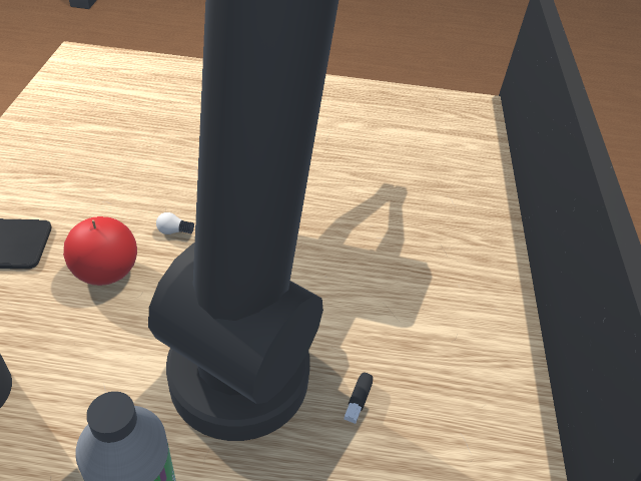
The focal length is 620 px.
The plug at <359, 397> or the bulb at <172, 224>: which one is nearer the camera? The plug at <359, 397> and the bulb at <172, 224> differ in depth, and the closer of them is the plug.
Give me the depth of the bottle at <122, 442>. The image puts the bottle at <122, 442> at a depth of 40.8 cm.
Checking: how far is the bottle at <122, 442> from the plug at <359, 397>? The direct distance between the bottle at <122, 442> and the plug at <359, 397> works out to 23.8 cm.
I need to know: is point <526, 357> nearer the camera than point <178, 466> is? no
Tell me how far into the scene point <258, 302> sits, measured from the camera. Relative to the camera, point <258, 302> sits at a depth of 47.0 cm.
